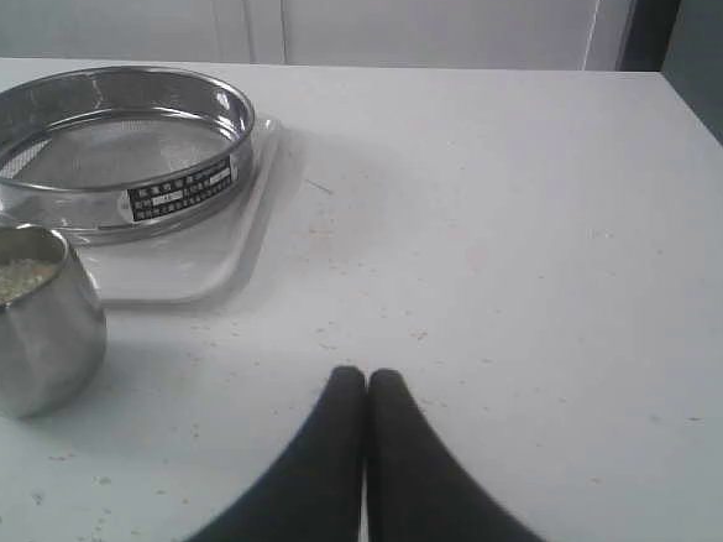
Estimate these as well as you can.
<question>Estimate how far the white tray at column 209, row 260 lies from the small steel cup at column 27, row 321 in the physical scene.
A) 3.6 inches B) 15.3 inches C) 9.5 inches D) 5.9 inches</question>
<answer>D</answer>
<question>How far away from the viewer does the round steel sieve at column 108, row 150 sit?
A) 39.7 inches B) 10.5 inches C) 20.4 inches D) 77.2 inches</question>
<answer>C</answer>
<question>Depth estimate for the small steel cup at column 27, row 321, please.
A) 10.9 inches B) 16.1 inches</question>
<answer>A</answer>
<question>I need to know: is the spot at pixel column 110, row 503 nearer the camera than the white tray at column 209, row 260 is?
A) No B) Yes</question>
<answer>B</answer>
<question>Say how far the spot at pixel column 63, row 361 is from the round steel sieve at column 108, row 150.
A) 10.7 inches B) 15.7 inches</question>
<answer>A</answer>
